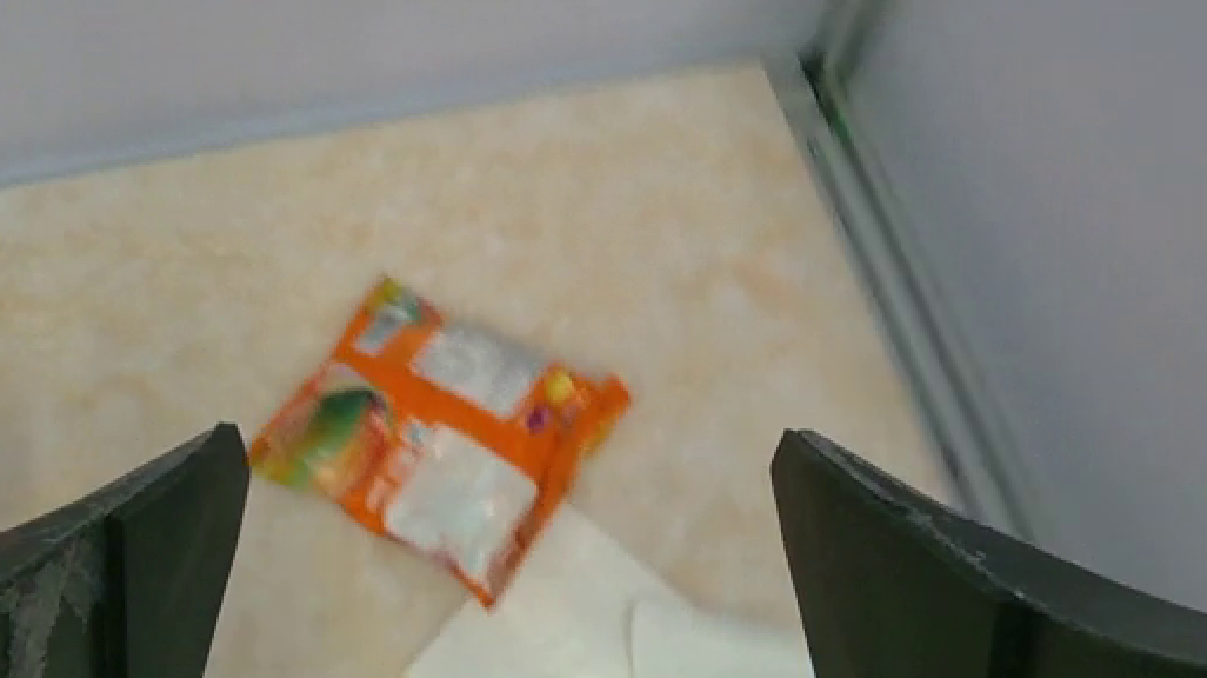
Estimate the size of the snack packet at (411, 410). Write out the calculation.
Physical size ≈ 14.3 cm
Edge pixels: (328, 362), (562, 498)
Apparent size = √((562 − 328)² + (498 − 362)²) = 271 px
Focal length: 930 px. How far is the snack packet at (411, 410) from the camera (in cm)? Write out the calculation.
Depth = focal length × physical size / apparent size = 930 × 14.3 / 271 = 49.1 cm
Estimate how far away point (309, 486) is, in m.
0.465
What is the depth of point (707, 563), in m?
0.469
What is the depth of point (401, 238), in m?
0.557
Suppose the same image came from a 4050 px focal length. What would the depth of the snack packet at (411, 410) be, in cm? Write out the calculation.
Depth = focal length × physical size / apparent size = 4050 × 14.3 / 271 = 213.7 cm
